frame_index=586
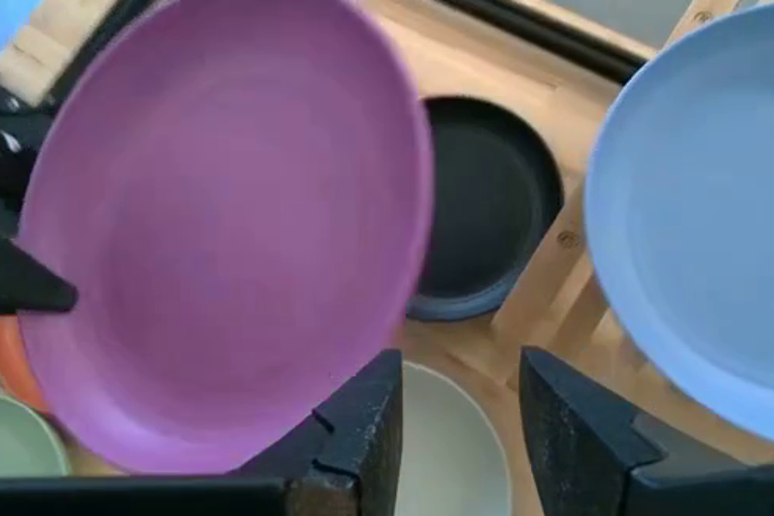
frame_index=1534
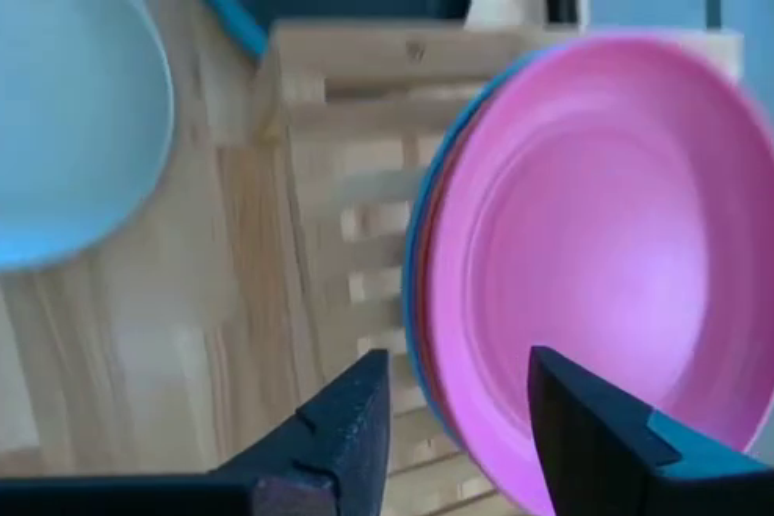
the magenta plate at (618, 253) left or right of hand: right
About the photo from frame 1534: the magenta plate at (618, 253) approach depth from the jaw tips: 10.4cm
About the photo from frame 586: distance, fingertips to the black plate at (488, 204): 34.0cm
